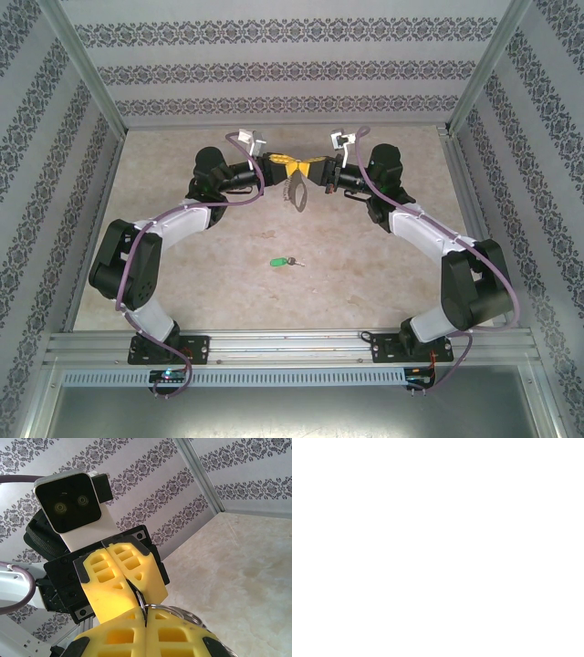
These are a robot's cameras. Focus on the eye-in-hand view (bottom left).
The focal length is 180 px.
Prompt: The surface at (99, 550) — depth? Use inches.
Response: 5.5 inches.

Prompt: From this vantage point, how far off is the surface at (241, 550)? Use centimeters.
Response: 51.5 centimeters.

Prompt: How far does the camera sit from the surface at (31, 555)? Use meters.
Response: 0.665 meters.

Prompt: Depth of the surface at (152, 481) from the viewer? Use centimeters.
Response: 71.5 centimeters.

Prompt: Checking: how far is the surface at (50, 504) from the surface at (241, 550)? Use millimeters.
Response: 517 millimeters.

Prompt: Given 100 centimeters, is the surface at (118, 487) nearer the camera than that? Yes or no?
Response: Yes.

